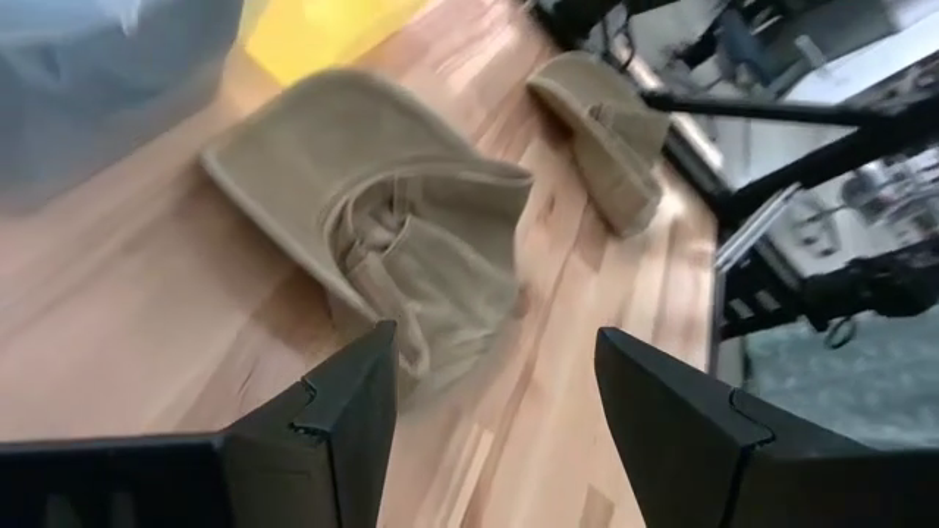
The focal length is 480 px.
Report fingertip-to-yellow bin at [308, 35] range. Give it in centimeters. Approximately 31.7 centimetres
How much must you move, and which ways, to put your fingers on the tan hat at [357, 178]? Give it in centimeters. 9.3 centimetres left, 0.1 centimetres up, 24.0 centimetres forward
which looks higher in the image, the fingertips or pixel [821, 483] The fingertips
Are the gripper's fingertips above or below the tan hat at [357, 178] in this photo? Below
